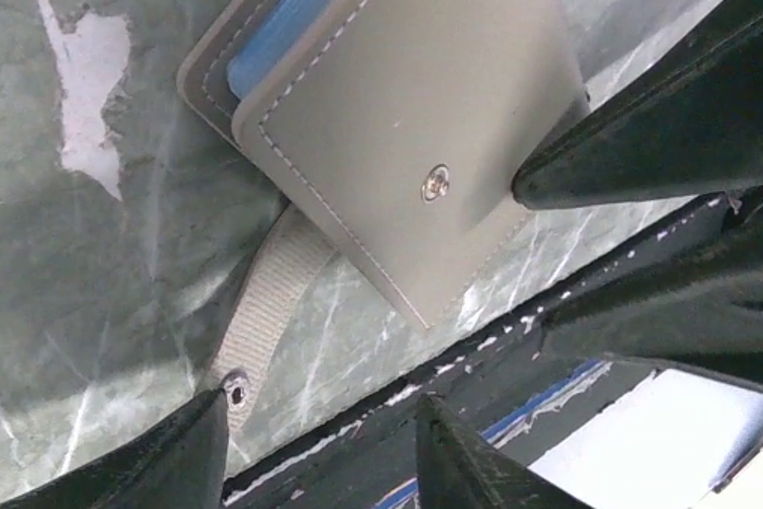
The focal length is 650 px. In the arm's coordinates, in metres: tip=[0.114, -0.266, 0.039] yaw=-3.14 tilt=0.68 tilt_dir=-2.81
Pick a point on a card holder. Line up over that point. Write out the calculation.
Card holder: at (419, 115)
Spot straight below the gripper: (251, 337)
Error right in the picture: about 0.030 m
Error up in the picture: about 0.059 m
Picture right, in the arm's axes = (cos(yaw), sin(yaw)) = (cos(-3.14), sin(-3.14)) = (-1.000, -0.002)
Picture up, in the arm's axes = (-sin(yaw), cos(yaw)) = (0.002, -1.000)
Move = error right * picture right + error up * picture up = 0.030 * (-1.000, -0.002) + 0.059 * (0.002, -1.000) = (-0.030, -0.059) m
New position = tip + move = (0.114, -0.266) + (-0.030, -0.059) = (0.084, -0.325) m
Distance to move = sqrt((-0.030)^2 + (-0.059)^2) = 0.066 m
Lined up before the move (within 0.02 m)? 0.066 >= 0.02, so no
